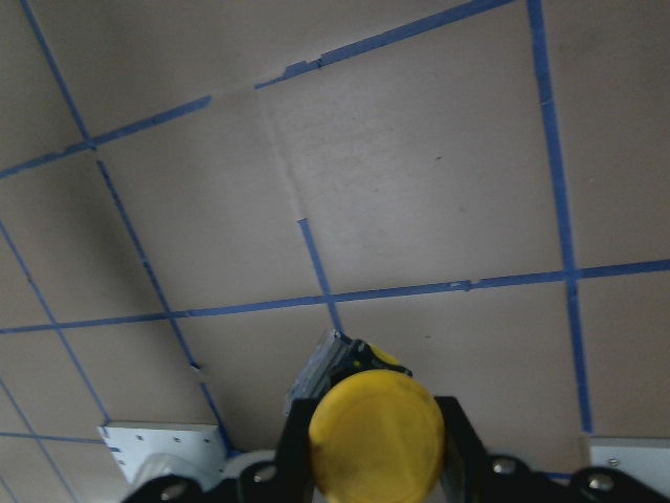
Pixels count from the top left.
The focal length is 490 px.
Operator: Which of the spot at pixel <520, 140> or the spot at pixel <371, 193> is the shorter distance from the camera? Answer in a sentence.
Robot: The spot at pixel <520, 140> is nearer the lens.
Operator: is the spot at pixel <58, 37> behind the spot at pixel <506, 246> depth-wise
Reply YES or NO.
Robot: YES.
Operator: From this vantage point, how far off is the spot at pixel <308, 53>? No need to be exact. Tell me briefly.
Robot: Depth: 440 millimetres.
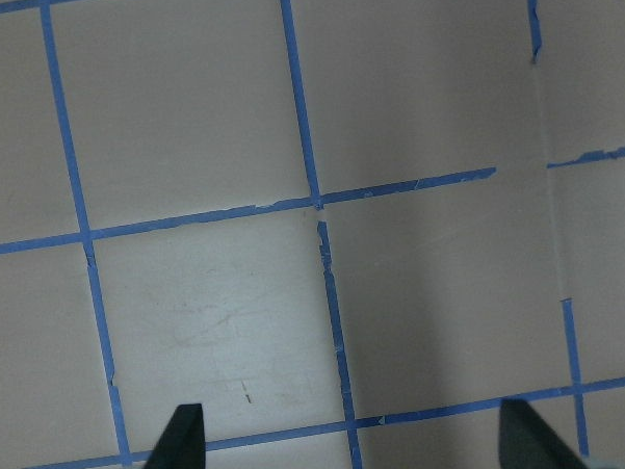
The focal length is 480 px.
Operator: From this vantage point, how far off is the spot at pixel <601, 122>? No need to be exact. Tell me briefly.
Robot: Depth: 495 millimetres.
